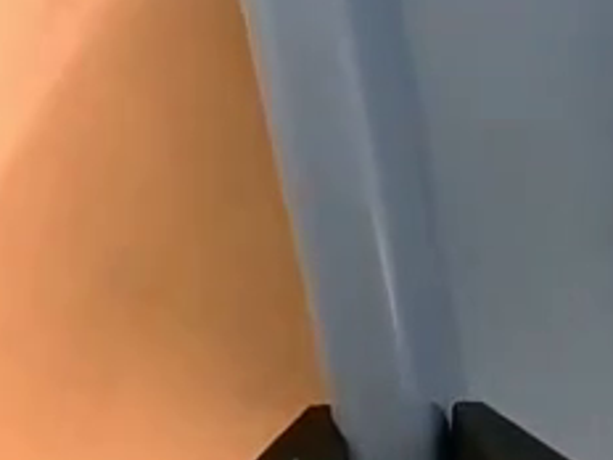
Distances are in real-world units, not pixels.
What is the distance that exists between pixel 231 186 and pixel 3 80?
28 millimetres

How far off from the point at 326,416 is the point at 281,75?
40 millimetres

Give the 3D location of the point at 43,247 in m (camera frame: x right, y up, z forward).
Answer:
(-0.031, -0.002, 0.100)

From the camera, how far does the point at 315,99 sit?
101 millimetres

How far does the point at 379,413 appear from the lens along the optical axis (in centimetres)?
10.1

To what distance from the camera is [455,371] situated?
4.44 inches

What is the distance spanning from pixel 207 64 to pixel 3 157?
0.083 ft

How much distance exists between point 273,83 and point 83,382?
4.3 centimetres

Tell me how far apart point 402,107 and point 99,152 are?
38 millimetres

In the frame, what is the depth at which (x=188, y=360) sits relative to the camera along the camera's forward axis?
10.5 cm

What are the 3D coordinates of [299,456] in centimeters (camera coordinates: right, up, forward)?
(-0.1, -2.3, 8.6)

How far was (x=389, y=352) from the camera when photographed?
0.101 m

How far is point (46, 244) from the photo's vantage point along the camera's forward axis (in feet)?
0.329

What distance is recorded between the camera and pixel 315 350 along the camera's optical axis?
10.8 cm

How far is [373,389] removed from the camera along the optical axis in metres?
0.101

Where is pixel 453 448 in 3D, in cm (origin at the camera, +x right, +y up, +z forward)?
(1.7, -2.5, 9.7)

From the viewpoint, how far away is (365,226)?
0.335 feet
